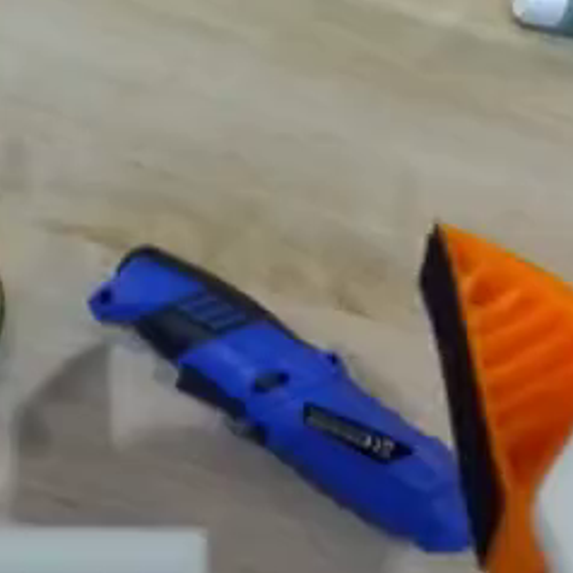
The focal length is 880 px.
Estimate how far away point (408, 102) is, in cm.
49.4
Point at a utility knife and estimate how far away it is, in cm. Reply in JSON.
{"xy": [287, 398], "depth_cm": 36.2}
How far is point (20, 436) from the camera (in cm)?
41.3
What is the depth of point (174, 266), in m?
0.401
